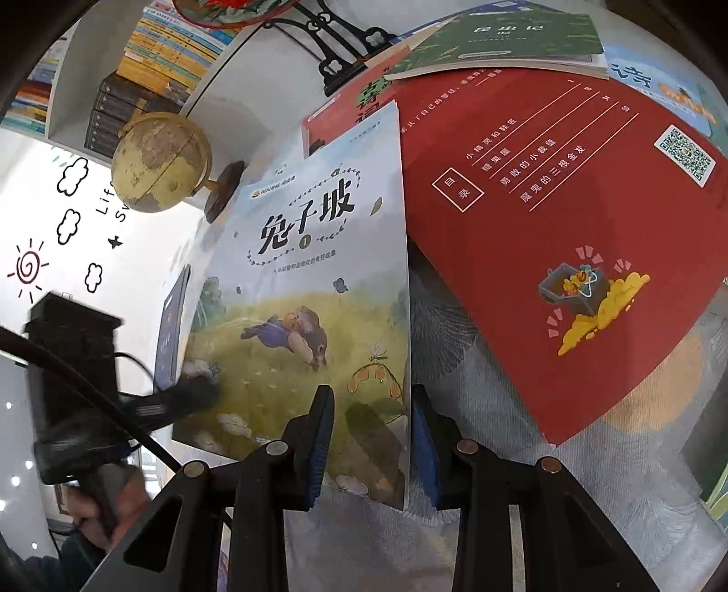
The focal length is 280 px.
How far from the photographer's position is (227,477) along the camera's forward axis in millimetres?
63

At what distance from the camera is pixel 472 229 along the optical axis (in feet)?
0.335

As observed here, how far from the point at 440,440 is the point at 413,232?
8.8 centimetres

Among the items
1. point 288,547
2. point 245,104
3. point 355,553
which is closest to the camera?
point 355,553

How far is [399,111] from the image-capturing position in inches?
5.94

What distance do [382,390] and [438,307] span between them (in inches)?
1.72

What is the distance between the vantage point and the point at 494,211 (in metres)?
0.097

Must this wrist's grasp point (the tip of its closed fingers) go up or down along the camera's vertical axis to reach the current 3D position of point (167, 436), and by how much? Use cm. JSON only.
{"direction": "down", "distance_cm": 14.2}

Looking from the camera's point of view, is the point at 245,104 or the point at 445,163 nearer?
the point at 445,163

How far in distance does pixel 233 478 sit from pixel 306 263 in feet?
0.432

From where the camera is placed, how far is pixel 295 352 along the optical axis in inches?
6.03

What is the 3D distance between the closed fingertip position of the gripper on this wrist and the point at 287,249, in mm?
119

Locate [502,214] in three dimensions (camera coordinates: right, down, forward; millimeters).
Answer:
(53, -42, 95)

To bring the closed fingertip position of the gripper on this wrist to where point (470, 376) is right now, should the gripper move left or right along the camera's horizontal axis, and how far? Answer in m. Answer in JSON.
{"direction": "right", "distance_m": 0.040}

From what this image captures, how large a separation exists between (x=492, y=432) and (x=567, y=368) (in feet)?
0.127

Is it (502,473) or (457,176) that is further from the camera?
(457,176)

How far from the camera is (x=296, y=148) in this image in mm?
248

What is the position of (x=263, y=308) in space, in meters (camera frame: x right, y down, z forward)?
(-0.070, -0.010, 0.181)

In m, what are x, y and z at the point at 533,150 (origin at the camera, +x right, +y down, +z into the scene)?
(0.072, -0.075, 0.088)

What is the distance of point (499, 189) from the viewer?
97 millimetres

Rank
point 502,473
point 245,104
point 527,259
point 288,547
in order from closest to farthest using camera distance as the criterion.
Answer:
point 502,473 < point 527,259 < point 288,547 < point 245,104

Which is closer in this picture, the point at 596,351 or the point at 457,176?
the point at 596,351

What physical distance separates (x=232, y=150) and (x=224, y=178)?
82 mm

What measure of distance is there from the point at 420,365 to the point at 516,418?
0.048 metres

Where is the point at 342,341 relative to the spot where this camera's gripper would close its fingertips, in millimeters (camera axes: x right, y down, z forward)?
(-13, -27, 8)

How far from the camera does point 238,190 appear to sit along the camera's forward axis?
15.47 inches

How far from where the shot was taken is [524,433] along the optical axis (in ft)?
0.282
